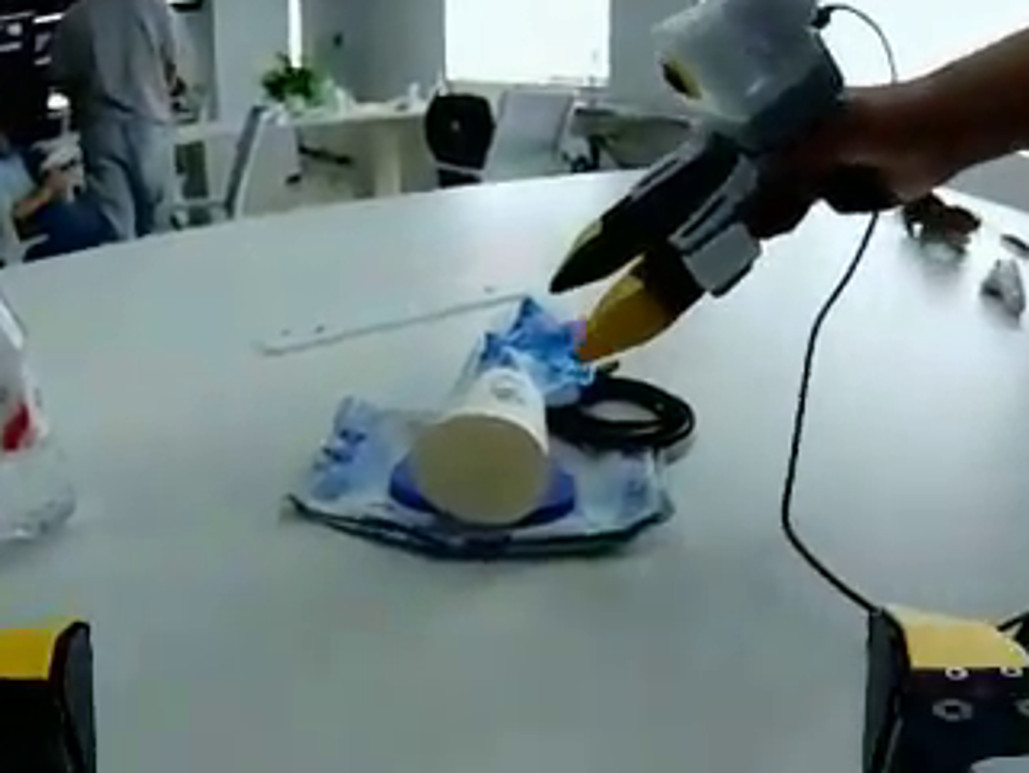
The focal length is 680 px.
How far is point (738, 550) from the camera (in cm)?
34.1
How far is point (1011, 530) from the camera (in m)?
0.314
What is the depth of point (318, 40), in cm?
641.4
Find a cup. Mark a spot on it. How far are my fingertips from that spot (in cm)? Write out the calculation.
Where the fingertips would meet: at (446, 599), depth ≈ 12.4 cm
Cup: at (488, 441), depth ≈ 34.2 cm
Forward = object depth - fingertip depth = 34.2 - 12.4 = 21.8 cm
Right of the fingertips ≈ 1.7 cm
Down from the fingertips ≈ 0.2 cm
Straight-line distance = sqrt(forward^2 + right^2 + down^2) = sqrt(21.8^2 + 1.7^2 + 0.2^2) = 21.9 cm
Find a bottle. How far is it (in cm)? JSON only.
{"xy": [11, 405], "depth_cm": 31.9}
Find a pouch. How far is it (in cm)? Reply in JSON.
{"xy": [399, 489], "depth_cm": 39.3}
